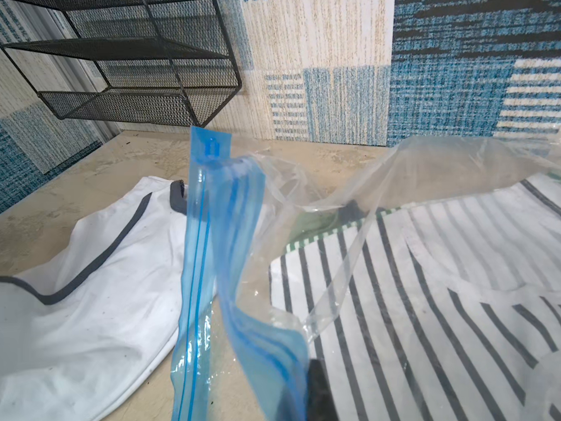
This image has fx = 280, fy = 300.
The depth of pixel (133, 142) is 24.8 inches.
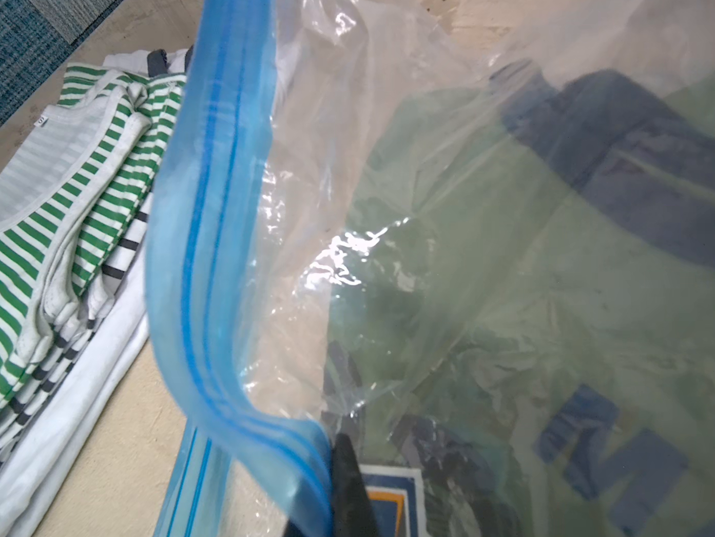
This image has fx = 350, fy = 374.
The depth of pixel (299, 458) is 3.2 inches.
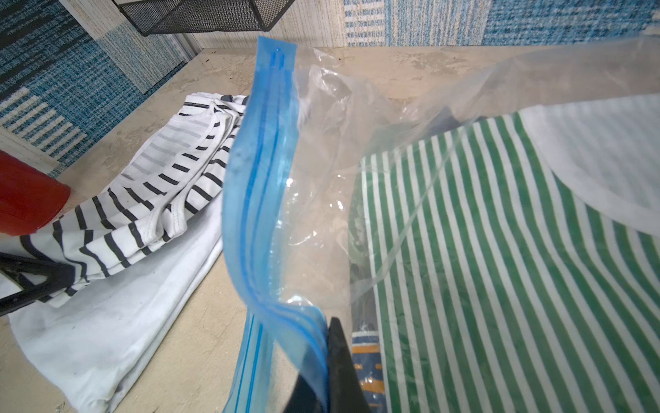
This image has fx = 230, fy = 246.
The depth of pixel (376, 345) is 5.8 inches.
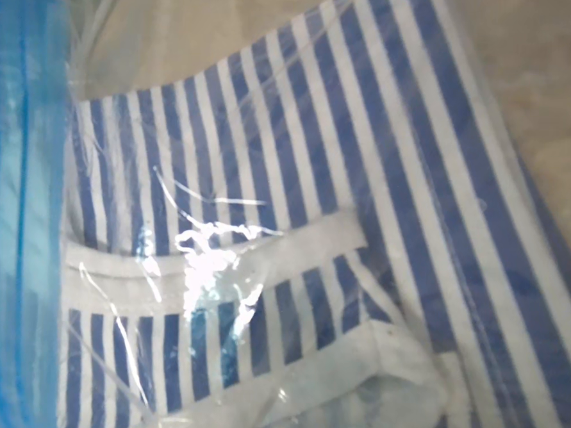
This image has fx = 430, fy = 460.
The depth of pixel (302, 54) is 6.8 inches.
